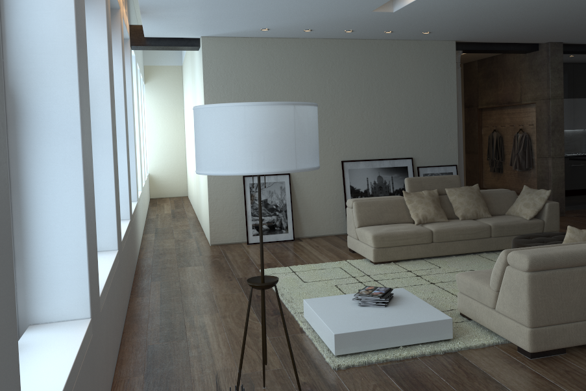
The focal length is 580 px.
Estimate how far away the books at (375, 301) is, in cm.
467.5
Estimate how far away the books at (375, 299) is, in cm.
468.2
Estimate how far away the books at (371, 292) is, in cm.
468.0
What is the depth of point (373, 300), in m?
4.669
